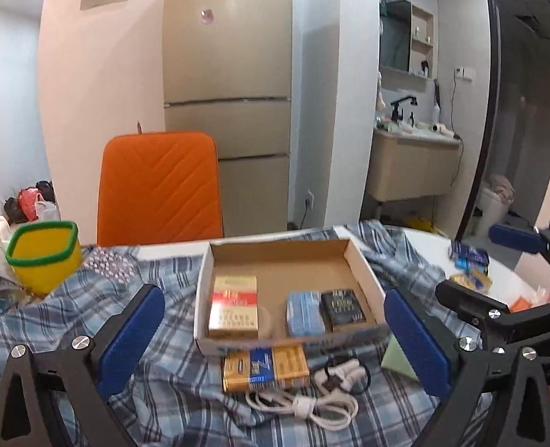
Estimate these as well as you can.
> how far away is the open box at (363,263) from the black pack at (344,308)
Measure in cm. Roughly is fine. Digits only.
9
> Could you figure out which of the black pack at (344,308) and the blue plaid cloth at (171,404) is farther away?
black pack
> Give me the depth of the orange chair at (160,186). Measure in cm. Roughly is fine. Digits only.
63
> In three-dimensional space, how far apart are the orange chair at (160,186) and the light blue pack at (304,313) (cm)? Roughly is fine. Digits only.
50
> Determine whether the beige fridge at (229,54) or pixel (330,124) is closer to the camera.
beige fridge at (229,54)
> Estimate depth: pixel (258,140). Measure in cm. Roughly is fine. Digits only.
105
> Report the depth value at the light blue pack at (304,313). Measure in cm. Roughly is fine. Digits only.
32
